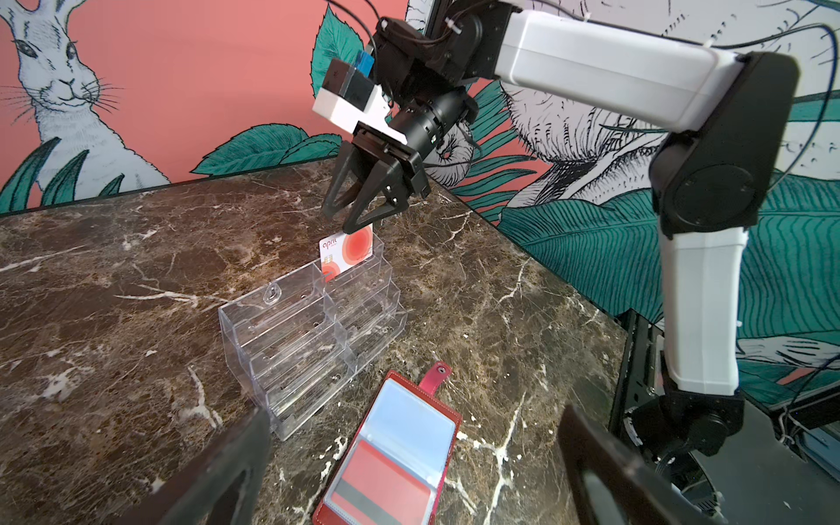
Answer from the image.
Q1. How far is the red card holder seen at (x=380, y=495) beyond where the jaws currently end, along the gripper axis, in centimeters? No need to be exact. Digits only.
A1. 9

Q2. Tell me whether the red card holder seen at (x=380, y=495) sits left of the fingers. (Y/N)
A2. Y.

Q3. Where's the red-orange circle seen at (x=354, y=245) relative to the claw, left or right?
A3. left

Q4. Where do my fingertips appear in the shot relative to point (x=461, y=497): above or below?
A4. Above.

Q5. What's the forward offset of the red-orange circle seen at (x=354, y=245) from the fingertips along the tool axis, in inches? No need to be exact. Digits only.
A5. 11

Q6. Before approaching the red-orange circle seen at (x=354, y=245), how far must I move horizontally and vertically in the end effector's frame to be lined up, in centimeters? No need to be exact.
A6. 7 to the left, then 7 down

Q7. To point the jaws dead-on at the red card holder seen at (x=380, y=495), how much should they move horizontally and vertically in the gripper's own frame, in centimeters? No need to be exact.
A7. 3 to the left, then 23 down

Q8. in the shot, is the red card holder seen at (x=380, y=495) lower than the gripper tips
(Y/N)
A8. Y.

